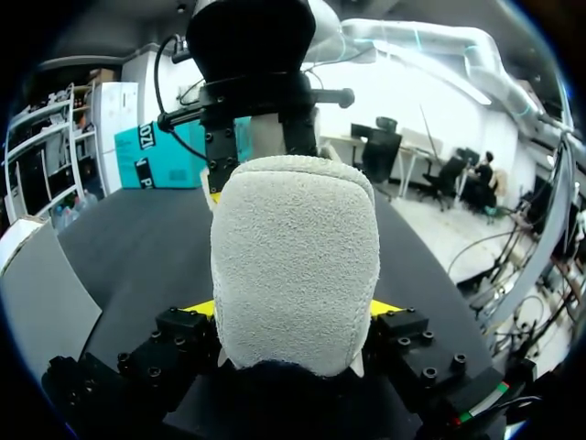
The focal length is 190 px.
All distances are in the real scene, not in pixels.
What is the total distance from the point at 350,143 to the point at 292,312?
8.725 ft

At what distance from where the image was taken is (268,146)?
12.8cm

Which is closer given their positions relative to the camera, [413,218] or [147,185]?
[147,185]

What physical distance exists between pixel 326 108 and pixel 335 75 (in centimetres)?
62.5

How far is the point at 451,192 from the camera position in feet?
8.617

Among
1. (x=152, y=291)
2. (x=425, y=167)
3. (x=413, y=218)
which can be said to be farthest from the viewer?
(x=425, y=167)

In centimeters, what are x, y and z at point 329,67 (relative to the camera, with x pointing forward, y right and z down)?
(228.1, 55.2, -251.4)

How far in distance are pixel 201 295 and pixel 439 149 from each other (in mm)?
4288

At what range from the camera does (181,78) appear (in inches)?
89.15

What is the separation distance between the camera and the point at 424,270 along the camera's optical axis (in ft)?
0.619

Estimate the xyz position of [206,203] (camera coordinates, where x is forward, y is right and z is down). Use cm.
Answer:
(30.7, -15.1, -3.7)

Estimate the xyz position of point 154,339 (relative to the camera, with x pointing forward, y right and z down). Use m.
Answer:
(0.051, -0.055, 0.045)

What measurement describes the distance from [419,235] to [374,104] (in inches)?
88.97

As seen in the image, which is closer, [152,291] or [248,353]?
[248,353]

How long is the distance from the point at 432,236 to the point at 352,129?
1.892 metres

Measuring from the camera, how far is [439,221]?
207.1cm

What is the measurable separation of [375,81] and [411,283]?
3.512 meters

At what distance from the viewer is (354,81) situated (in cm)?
237.7

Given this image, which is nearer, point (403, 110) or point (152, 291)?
point (152, 291)

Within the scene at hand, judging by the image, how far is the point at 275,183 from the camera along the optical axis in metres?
0.057

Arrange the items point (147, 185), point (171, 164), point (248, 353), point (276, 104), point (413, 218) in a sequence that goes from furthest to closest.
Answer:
1. point (413, 218)
2. point (147, 185)
3. point (171, 164)
4. point (276, 104)
5. point (248, 353)

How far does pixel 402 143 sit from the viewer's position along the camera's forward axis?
109.98 inches

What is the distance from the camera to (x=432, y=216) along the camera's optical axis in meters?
2.177
